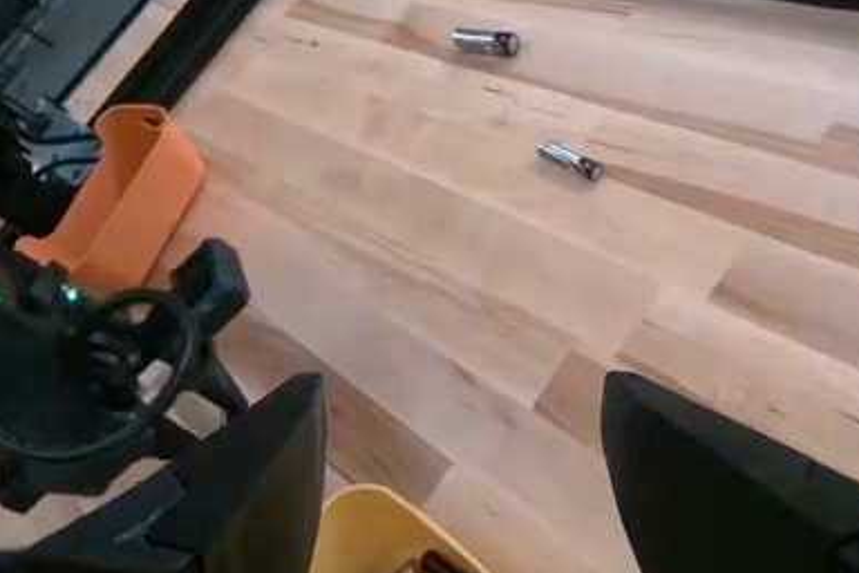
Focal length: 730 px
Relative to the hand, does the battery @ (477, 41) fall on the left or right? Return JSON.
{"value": "right"}
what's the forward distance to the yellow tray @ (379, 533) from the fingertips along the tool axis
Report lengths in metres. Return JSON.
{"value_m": 0.179}
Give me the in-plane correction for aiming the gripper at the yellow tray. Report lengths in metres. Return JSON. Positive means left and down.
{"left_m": 0.023, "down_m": 0.174}
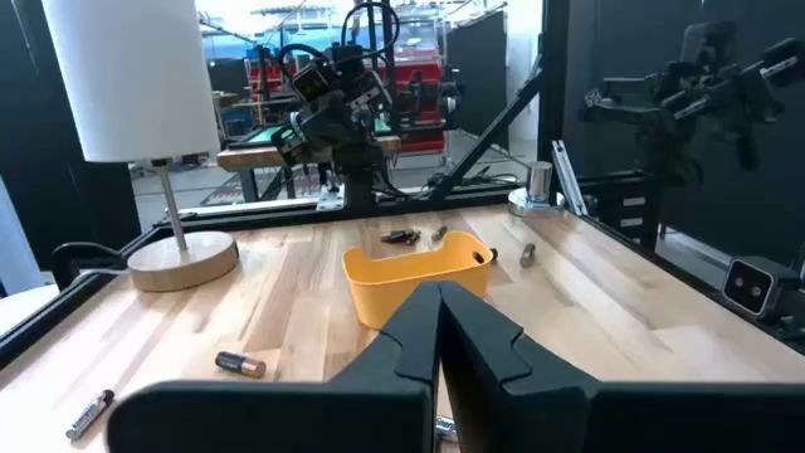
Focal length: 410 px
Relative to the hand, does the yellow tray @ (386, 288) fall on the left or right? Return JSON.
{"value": "left"}
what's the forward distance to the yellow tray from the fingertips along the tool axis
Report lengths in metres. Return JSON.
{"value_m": 0.246}
